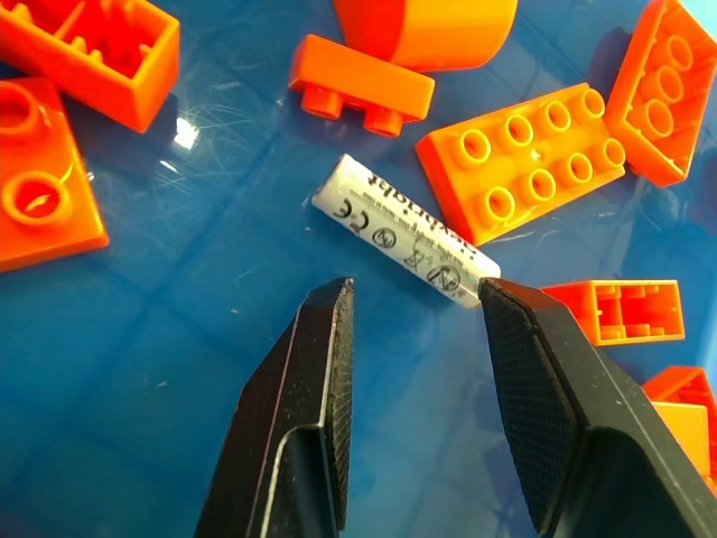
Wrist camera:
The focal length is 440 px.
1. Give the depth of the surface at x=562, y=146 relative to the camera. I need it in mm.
135 millimetres
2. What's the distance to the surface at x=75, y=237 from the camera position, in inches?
3.3 inches
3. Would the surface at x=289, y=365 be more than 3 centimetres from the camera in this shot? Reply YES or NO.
YES
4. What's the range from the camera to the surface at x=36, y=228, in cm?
8.0 centimetres
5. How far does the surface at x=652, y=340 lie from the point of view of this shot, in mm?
127 millimetres
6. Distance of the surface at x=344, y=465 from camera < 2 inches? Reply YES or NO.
NO
